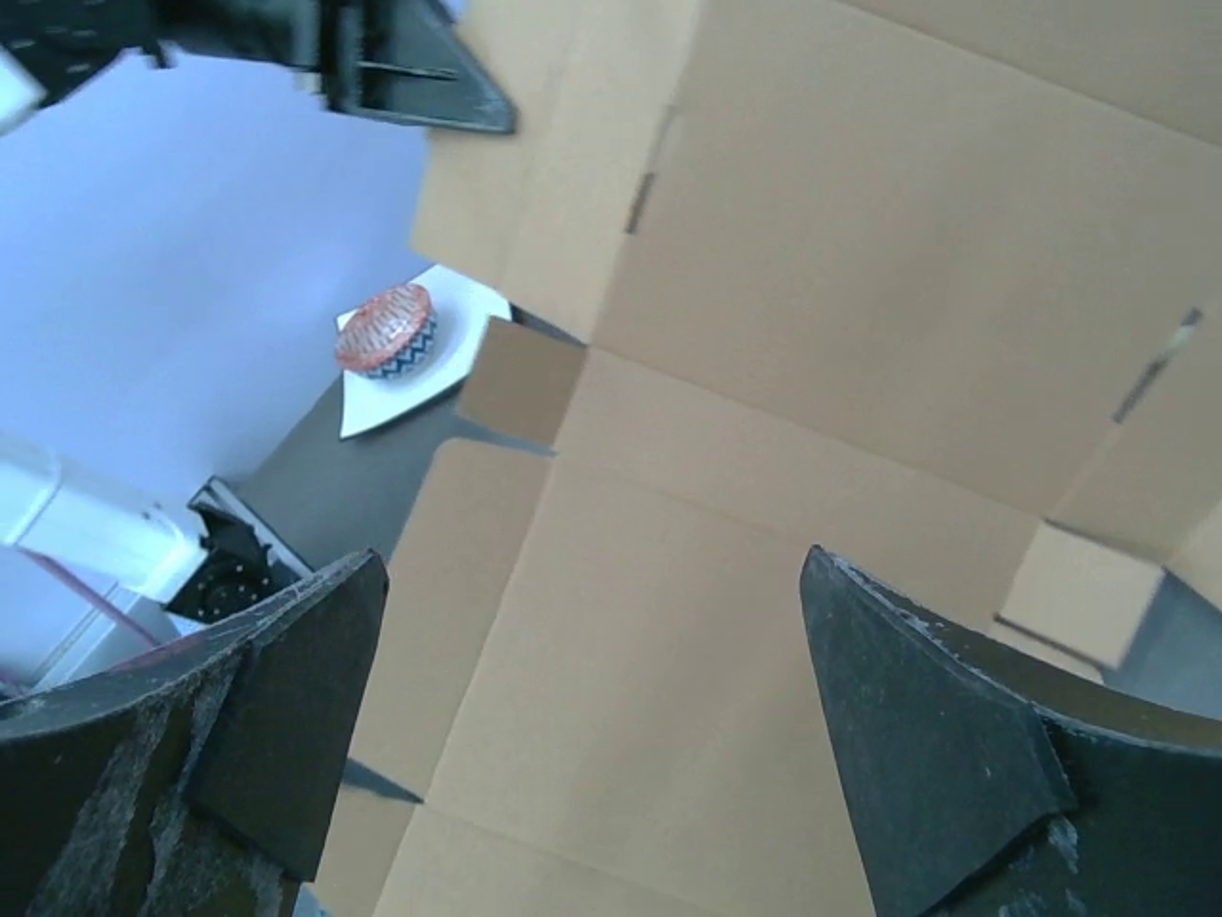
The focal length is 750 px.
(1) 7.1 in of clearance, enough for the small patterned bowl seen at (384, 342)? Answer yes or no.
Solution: Yes
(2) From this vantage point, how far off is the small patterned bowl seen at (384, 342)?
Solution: 0.750 m
